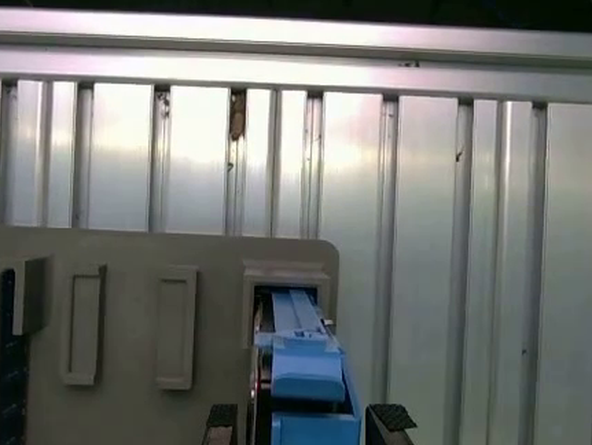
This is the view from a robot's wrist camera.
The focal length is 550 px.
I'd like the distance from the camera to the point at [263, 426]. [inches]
~5.1 in
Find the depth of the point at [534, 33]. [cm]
~29.0 cm
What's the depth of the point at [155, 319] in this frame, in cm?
~27.1 cm
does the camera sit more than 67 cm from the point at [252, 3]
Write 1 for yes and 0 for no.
1
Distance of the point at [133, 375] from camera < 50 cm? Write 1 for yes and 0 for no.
1
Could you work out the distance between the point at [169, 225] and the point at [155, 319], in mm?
~48 mm
